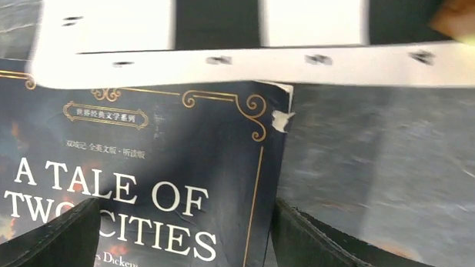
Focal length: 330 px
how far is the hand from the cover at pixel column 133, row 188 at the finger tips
24 millimeters.
